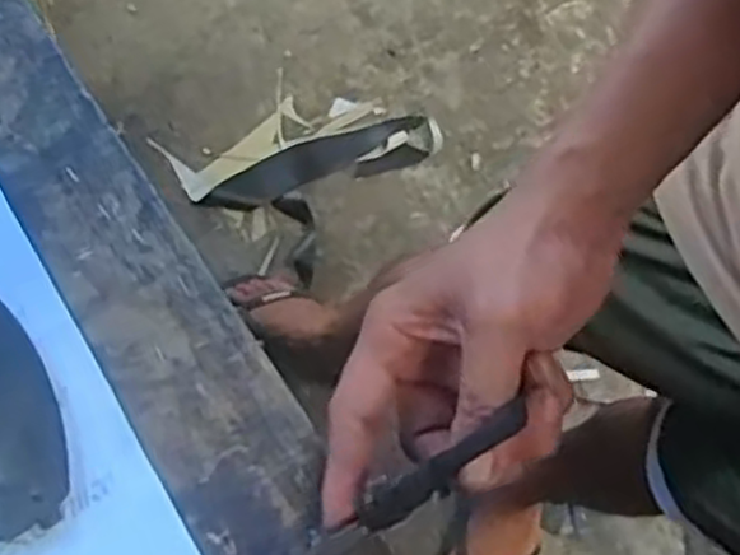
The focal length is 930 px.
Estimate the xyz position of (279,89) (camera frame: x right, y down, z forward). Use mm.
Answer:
(-153, -317, 1536)

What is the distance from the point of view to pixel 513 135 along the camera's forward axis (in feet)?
5.134

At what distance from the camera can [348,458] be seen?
385mm

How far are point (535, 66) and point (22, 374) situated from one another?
1.368 metres

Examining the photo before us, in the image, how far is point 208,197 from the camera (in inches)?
56.28

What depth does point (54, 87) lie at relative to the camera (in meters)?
0.478

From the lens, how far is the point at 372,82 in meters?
1.574

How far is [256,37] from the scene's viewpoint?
1.573 metres

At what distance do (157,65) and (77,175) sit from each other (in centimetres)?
112.2

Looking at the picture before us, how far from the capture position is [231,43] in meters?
1.561

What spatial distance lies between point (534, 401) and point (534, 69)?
133.2 cm

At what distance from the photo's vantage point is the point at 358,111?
1.542 meters

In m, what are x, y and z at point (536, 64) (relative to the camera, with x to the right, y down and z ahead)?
(0.288, -0.376, 1.636)

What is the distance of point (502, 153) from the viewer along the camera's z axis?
1.537 meters

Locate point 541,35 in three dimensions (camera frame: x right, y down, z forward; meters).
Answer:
(0.303, -0.434, 1.660)

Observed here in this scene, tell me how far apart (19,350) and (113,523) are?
0.090 metres

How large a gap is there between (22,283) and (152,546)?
13.5 centimetres
